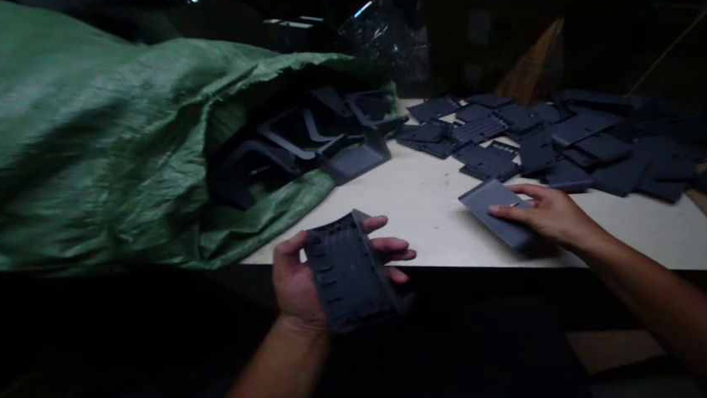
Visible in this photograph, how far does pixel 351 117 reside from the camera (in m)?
0.61

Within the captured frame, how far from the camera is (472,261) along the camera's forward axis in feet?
1.25

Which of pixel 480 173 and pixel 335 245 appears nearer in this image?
pixel 335 245

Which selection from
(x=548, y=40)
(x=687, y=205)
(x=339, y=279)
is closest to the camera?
(x=339, y=279)

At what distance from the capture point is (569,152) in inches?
15.93

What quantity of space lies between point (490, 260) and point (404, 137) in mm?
392

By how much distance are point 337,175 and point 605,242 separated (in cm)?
45.0

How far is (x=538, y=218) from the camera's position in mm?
287

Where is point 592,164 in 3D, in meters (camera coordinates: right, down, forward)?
(0.420, -0.078, 0.380)

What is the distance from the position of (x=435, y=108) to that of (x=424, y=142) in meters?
0.17

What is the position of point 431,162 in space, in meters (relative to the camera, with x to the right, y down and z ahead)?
(0.160, -0.099, 0.530)

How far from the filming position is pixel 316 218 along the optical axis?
0.50 metres

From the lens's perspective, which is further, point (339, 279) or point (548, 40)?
point (548, 40)

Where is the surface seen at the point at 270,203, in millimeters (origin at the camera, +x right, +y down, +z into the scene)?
(-135, 8, 509)

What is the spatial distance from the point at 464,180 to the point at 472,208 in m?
0.13

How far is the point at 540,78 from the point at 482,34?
0.19 m

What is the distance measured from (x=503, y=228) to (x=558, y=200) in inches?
3.53

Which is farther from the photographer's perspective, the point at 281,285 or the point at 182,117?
the point at 182,117

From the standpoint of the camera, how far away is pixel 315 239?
0.32 meters

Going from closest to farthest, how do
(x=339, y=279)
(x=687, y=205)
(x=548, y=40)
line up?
(x=339, y=279) < (x=687, y=205) < (x=548, y=40)

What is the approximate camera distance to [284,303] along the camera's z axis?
0.29 meters

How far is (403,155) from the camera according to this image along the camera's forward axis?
1.840 ft

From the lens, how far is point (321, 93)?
553 millimetres
